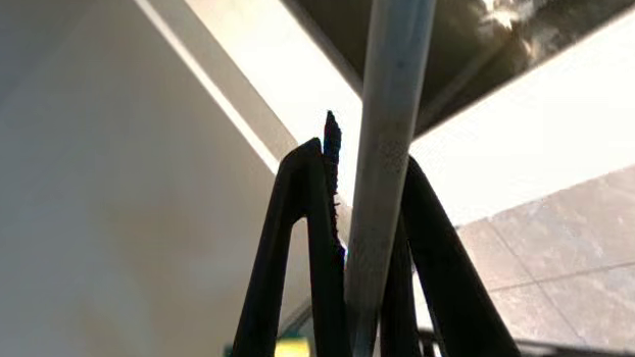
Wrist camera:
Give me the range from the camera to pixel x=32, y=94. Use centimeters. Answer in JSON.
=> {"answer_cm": 72.5}
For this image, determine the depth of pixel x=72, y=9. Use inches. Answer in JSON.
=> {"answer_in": 29.8}
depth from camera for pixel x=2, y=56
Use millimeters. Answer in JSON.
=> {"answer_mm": 719}
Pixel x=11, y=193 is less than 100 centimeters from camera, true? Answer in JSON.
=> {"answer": true}
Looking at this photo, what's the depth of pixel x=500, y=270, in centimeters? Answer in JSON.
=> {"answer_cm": 195.4}
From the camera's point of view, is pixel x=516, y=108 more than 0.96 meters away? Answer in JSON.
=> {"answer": false}
